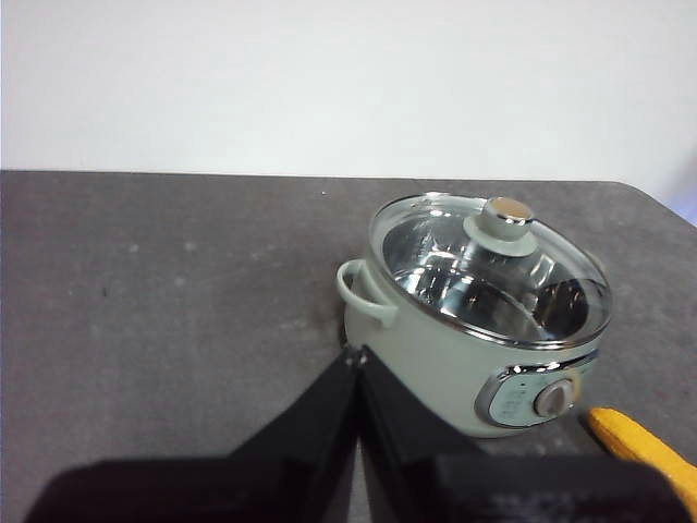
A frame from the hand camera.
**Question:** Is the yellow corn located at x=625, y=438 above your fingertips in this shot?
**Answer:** No.

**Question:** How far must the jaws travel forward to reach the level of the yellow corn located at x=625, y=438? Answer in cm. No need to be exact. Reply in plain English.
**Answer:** Roughly 27 cm ahead of the tips.

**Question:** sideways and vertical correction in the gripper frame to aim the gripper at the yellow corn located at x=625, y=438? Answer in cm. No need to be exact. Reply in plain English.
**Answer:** Go 26 cm to the right and 25 cm down.

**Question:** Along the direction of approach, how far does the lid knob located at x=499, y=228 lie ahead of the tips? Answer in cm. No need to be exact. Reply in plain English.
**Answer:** The lid knob located at x=499, y=228: 31 cm.

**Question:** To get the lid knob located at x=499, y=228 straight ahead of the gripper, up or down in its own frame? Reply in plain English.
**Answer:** For pointing at the lid knob located at x=499, y=228, the required vertical shift in the gripper frame is down.

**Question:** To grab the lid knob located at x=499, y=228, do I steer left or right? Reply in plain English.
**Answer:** Right, I think.

